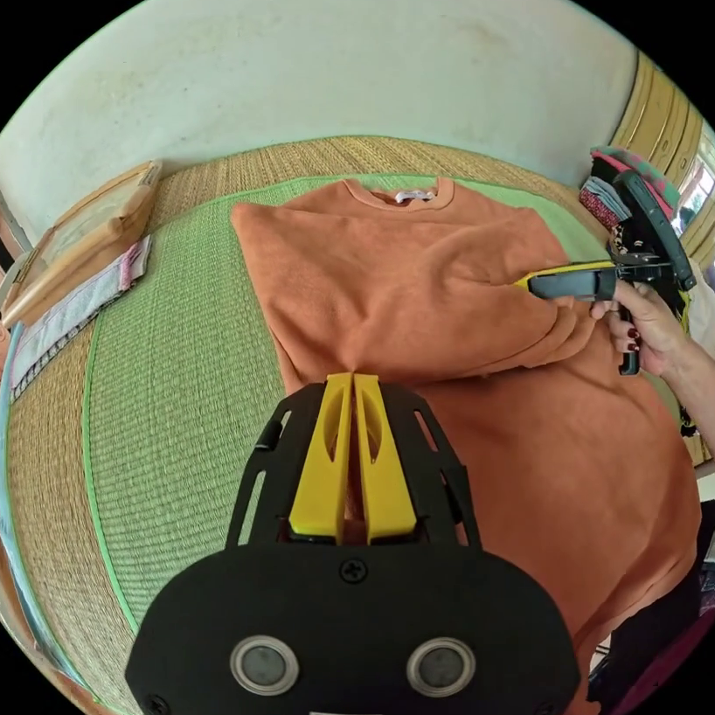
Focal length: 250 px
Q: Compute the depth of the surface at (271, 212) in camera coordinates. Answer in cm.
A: The depth is 25 centimeters.
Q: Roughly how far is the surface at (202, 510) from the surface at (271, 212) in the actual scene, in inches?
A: I'd say 12 inches.
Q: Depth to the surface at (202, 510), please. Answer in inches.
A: It's about 6 inches away.
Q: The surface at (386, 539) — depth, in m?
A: About 0.06 meters from the camera.
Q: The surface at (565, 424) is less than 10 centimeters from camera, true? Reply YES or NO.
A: NO
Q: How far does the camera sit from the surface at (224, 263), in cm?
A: Depth: 26 centimeters.
